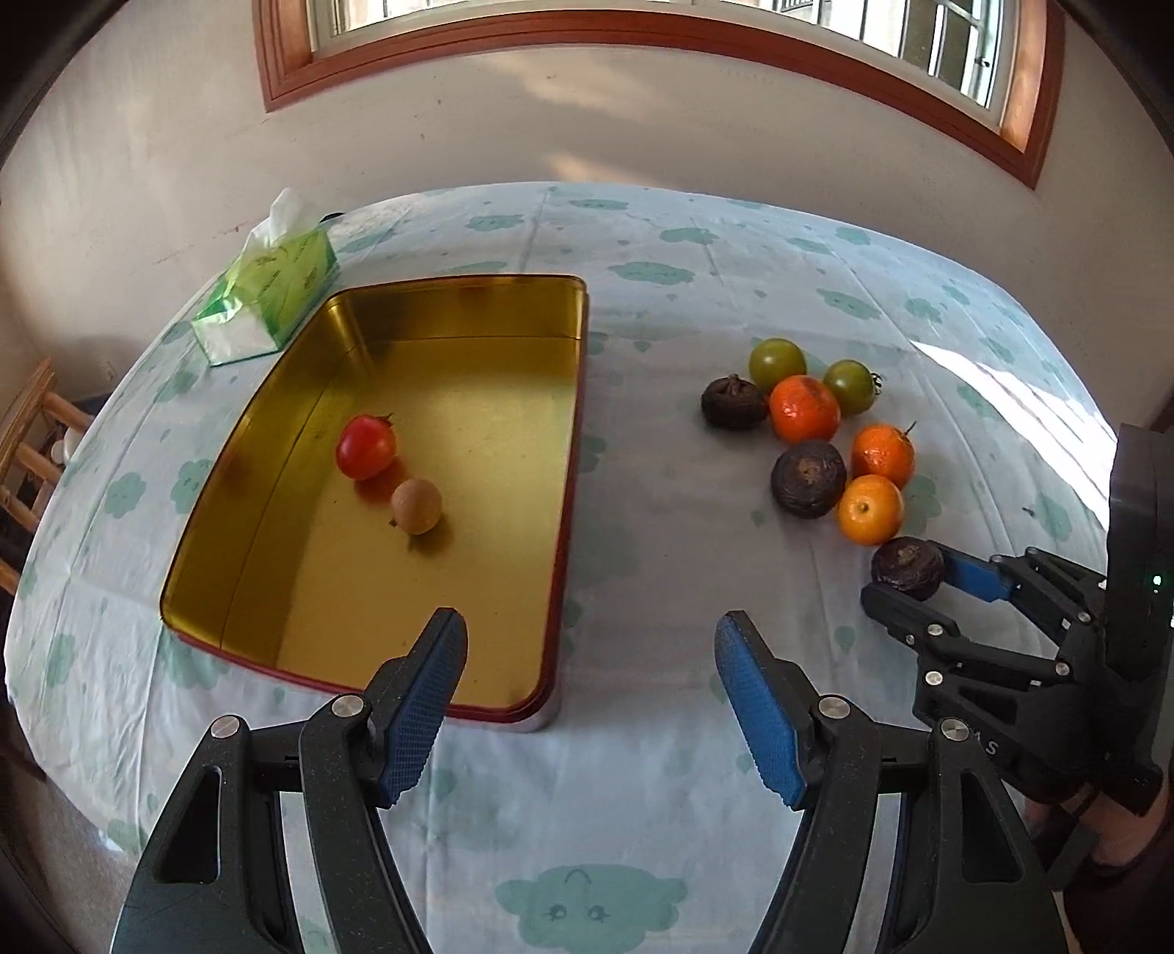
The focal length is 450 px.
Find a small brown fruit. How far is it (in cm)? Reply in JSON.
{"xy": [416, 503], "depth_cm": 19.0}
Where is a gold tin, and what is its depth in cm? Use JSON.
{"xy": [513, 660], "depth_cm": 17.3}
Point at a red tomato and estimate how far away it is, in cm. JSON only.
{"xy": [366, 446], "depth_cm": 20.3}
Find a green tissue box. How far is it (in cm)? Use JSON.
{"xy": [268, 296], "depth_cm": 26.7}
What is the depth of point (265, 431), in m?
0.20
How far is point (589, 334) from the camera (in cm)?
29.1
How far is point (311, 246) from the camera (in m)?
0.31
